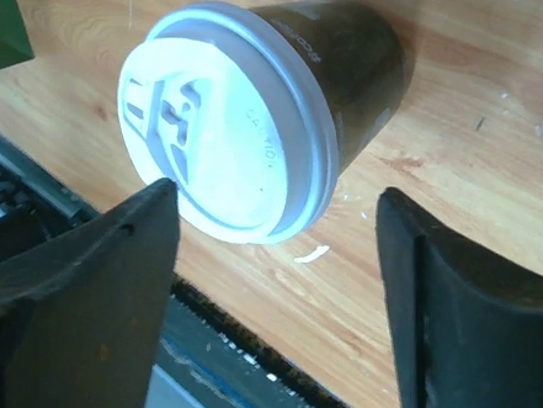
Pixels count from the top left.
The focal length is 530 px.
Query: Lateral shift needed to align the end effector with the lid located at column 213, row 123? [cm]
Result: Roughly 2.2cm to the left for the lid located at column 213, row 123.
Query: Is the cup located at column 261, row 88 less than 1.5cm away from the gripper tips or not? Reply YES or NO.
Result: NO
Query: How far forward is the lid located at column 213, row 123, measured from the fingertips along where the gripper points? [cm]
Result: 3.3cm or so.
